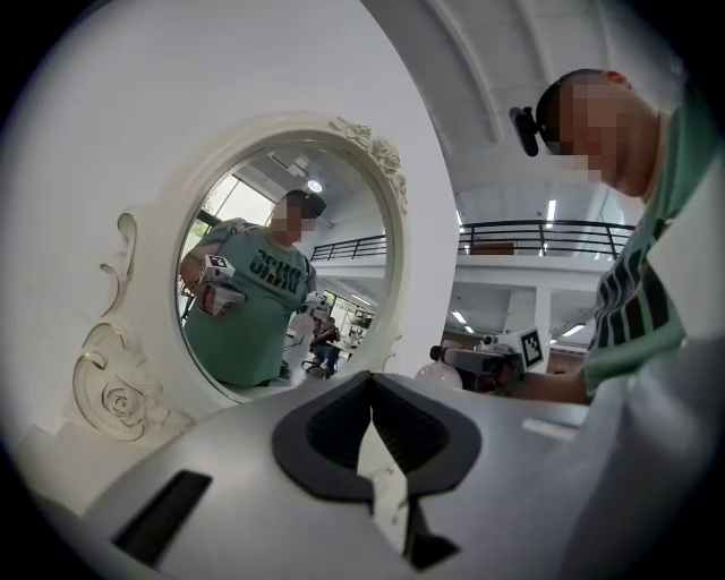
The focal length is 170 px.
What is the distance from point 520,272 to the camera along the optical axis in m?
2.086

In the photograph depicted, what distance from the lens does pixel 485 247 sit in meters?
2.803

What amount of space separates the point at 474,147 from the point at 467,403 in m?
5.495

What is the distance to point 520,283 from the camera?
2045 millimetres

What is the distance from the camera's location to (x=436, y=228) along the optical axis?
71.8cm

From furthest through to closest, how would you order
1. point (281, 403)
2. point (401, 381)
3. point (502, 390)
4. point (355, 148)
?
point (355, 148), point (502, 390), point (401, 381), point (281, 403)

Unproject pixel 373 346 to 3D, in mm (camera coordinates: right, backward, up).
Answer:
(23, -443, -152)

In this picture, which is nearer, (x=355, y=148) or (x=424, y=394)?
(x=424, y=394)

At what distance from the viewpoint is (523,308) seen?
2763 millimetres

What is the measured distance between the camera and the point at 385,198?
44.0 cm

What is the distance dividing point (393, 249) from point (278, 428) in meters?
0.488

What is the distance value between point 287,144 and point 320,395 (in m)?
0.376

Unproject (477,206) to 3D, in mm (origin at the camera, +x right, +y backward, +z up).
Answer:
(3394, -4311, 2497)

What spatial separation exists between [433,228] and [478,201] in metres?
5.143

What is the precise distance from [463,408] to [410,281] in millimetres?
496

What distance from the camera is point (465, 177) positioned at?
3.775 meters

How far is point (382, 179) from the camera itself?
1.315 ft

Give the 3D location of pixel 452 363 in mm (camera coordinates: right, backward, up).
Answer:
(127, -220, -106)

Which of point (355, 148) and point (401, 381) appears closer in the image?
point (401, 381)

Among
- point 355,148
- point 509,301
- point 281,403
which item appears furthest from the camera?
point 509,301

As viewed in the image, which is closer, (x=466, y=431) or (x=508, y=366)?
(x=466, y=431)

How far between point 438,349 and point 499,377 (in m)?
0.111

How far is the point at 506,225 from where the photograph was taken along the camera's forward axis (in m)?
2.703
